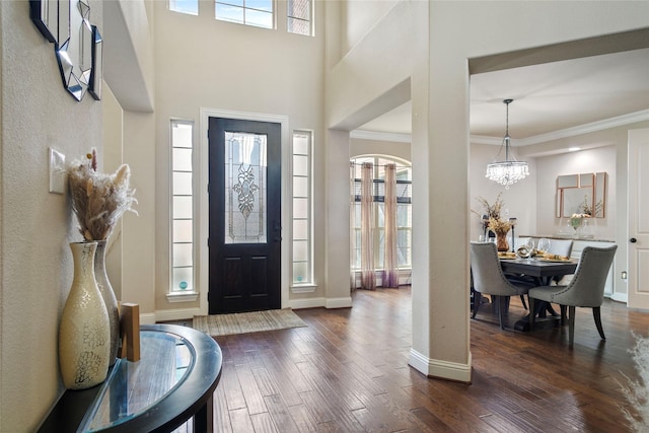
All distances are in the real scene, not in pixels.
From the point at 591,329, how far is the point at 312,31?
5051 mm

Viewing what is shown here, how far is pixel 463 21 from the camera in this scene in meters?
2.67

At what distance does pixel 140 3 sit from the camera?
298 cm

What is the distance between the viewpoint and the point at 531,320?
390 cm

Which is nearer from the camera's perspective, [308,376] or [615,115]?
[308,376]

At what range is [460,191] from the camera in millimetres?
2695

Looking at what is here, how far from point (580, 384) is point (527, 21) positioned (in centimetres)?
267

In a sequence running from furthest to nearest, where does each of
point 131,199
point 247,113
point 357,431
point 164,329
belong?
point 247,113 > point 357,431 > point 164,329 > point 131,199

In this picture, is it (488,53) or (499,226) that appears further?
(499,226)

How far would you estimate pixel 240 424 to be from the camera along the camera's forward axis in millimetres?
2125

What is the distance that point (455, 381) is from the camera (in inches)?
105

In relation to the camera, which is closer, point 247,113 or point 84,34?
point 84,34

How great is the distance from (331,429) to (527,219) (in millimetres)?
6516

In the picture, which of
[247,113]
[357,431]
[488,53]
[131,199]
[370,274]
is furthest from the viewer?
[370,274]

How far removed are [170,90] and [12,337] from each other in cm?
406

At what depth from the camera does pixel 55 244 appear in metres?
1.03

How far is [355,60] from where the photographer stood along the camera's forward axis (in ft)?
13.5

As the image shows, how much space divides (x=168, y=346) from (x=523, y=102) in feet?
16.4

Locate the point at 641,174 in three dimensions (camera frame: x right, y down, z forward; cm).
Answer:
(412, -54, 459)

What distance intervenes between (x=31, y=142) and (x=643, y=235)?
622 cm

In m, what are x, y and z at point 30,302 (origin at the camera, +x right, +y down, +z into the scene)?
(-0.73, 0.21, 0.88)

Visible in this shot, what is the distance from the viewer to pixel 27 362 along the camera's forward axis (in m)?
0.85

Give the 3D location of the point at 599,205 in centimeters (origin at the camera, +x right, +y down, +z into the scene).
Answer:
(471, -19, 605)
